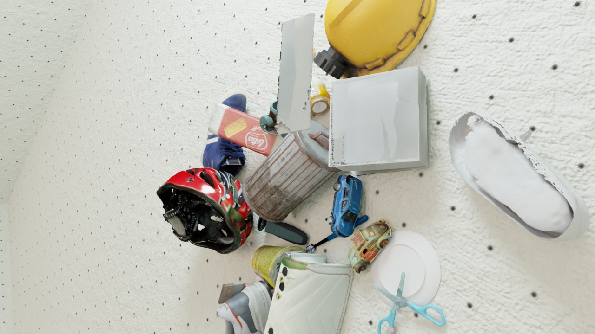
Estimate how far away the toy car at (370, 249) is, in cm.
76.6
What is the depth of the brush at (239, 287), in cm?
89.4
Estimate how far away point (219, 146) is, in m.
1.037
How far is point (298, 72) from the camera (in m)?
0.979
